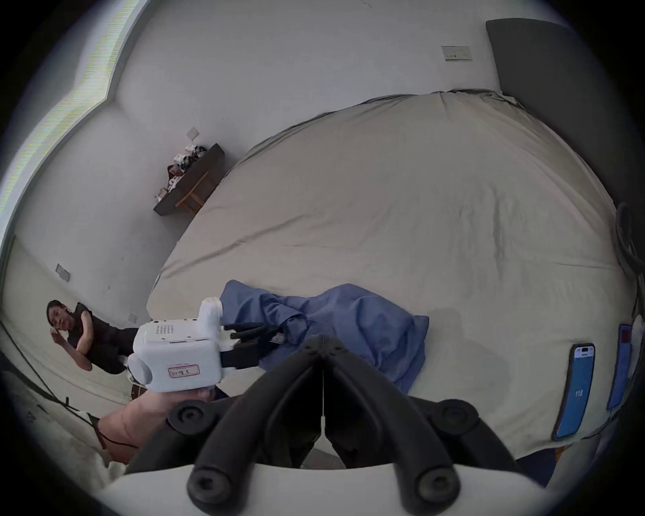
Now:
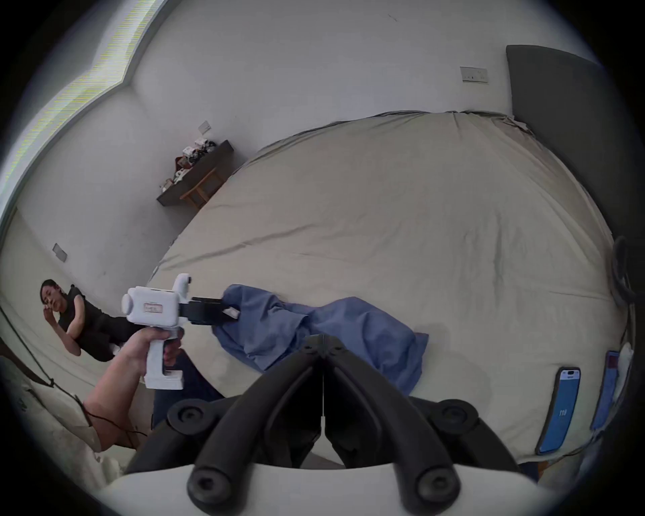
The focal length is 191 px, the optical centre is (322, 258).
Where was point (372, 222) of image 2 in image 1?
[363, 207]
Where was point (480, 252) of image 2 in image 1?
[478, 227]
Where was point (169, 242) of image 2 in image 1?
[170, 250]
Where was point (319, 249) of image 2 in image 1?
[311, 239]
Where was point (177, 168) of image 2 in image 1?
[170, 176]
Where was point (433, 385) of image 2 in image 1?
[438, 371]
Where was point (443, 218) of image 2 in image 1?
[436, 196]
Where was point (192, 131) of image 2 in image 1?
[181, 138]
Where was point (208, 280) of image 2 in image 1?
[206, 282]
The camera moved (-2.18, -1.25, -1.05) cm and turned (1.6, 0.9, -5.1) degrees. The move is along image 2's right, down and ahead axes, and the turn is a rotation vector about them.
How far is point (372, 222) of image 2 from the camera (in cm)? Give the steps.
In image 1: (363, 207)
Lens distortion: small
Corrected for the turn = (363, 207) rotated by (-1.6, -0.9, 5.1) degrees = (364, 216)
Disparity in x = 364 - 372 = -8 px, too small to triangulate
Depth: about 43.3 cm
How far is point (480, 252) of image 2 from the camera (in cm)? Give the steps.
In image 1: (478, 227)
Lens distortion: too large to triangulate
Depth: about 28.3 cm
